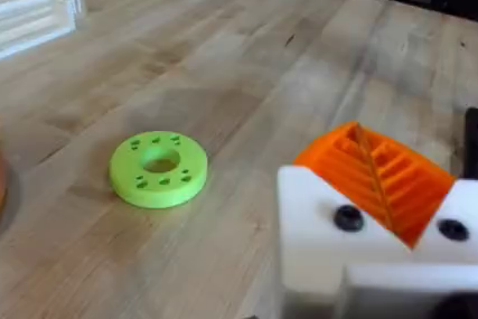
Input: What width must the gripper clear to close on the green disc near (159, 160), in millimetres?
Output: approximately 89 millimetres
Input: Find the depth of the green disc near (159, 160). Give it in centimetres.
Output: approximately 40.9 centimetres
